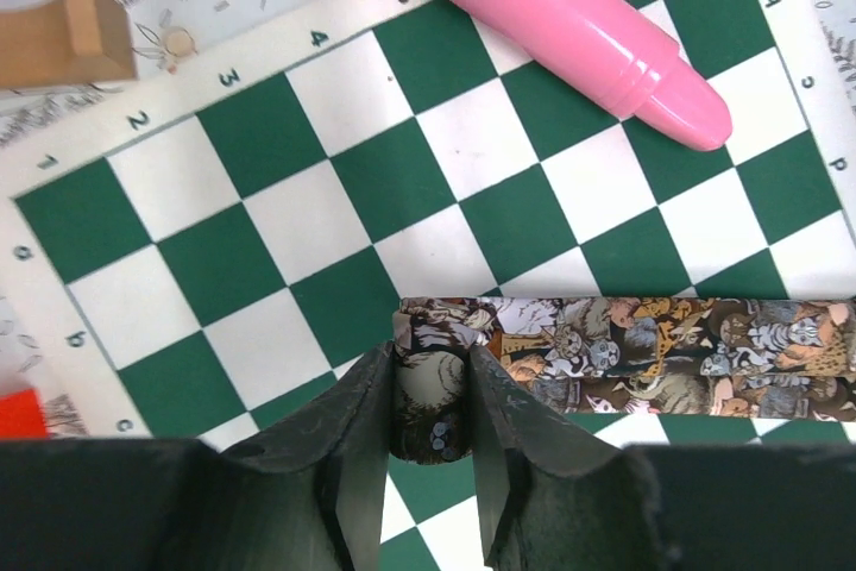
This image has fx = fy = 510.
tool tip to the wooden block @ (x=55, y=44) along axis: 9 cm
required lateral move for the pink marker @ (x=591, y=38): right
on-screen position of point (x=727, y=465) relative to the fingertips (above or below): below
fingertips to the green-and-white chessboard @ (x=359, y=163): 9 cm
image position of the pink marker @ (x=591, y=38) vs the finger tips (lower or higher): higher
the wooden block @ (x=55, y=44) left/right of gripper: left
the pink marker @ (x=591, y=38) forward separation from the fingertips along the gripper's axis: 10 cm
